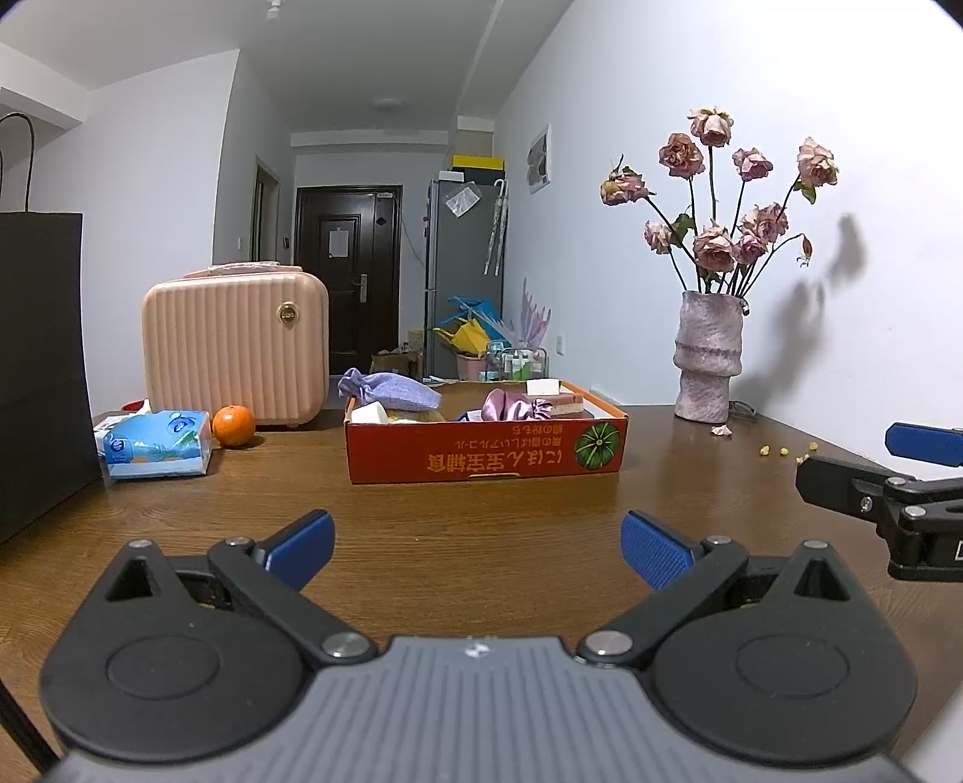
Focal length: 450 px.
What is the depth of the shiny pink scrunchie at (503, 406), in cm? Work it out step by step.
Physical size ≈ 7.8 cm
Opposite edges: (483, 405), (550, 405)
Size in the image = 550 − 483 = 67 px
Distance from the camera = focal length × physical size ÷ size in the image = 450 × 7.8 ÷ 67 = 52.4 cm
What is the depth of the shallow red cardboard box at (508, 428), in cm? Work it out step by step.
Physical size ≈ 32.7 cm
Opposite edges: (345, 436), (628, 423)
Size in the image = √((628 − 345)² + (436 − 423)²) = 283 px
Distance from the camera = focal length × physical size ÷ size in the image = 450 × 32.7 ÷ 283 = 52.0 cm
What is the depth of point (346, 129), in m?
3.957
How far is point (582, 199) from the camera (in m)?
1.817
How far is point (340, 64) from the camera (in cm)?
254.5
